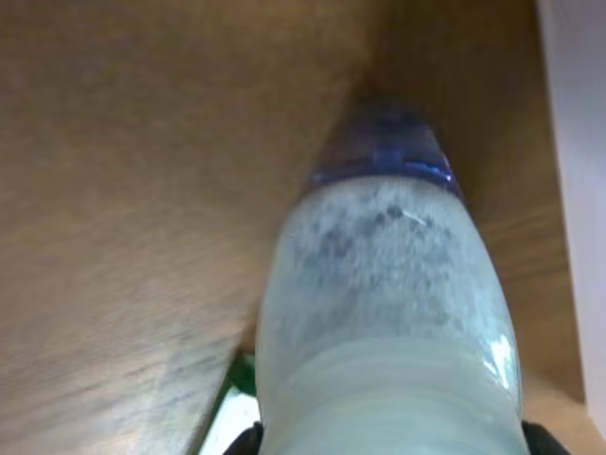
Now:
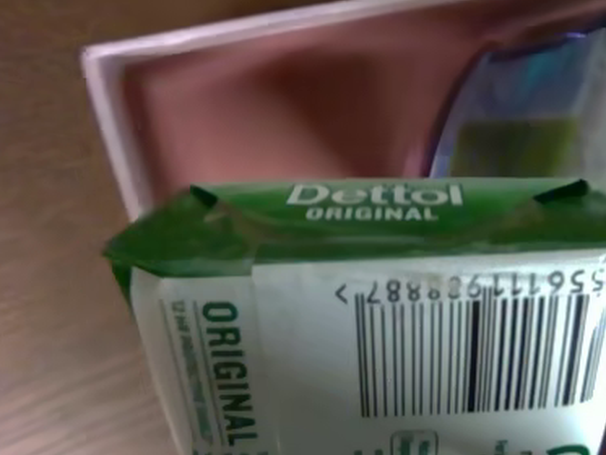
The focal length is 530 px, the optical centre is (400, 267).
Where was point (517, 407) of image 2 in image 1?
out of view
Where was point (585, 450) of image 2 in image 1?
moved
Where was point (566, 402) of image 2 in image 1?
out of view
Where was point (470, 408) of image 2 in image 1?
out of view
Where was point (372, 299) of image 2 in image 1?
out of view
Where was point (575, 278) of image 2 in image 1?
out of view
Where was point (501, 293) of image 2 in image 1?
out of view
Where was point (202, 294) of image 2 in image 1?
out of view
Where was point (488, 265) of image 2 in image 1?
out of view
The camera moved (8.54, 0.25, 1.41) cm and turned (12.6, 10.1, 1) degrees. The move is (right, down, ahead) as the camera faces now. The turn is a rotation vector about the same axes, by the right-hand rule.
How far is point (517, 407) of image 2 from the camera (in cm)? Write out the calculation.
Match in image 1: out of view, so can't triangulate
Depth by eye ≈ 5.9 cm
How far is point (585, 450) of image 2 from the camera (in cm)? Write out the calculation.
Match in image 1: it moved, so can't triangulate
Depth by eye ≈ 6.2 cm
